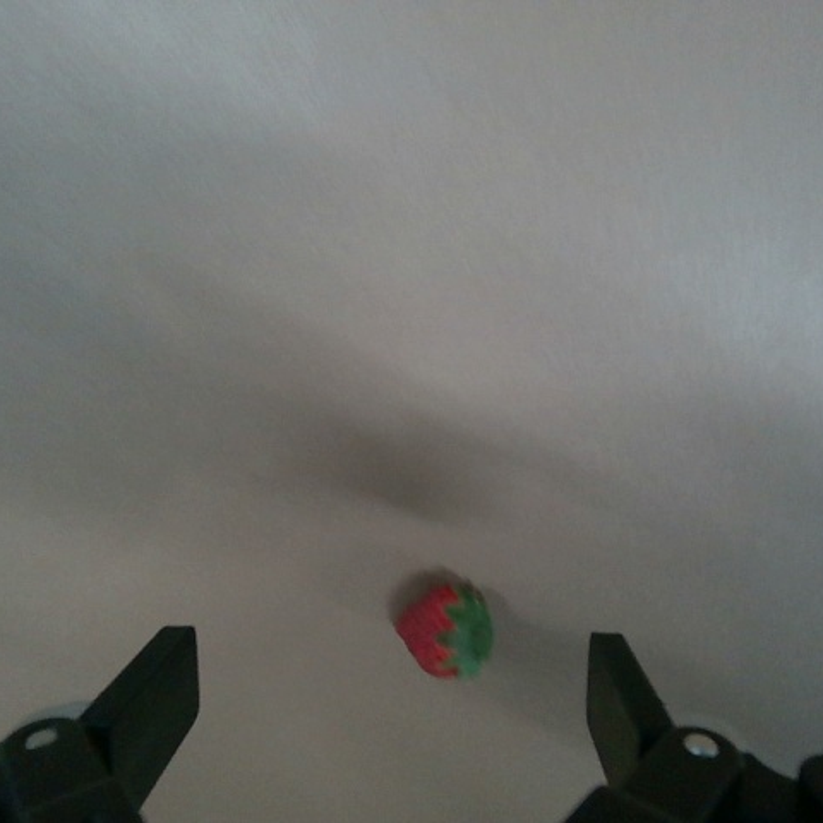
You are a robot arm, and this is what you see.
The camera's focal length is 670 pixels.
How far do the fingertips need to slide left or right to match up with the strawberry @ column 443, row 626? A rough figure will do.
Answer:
Right: 13 millimetres.
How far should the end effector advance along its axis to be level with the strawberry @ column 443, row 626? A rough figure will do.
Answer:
~66 millimetres.
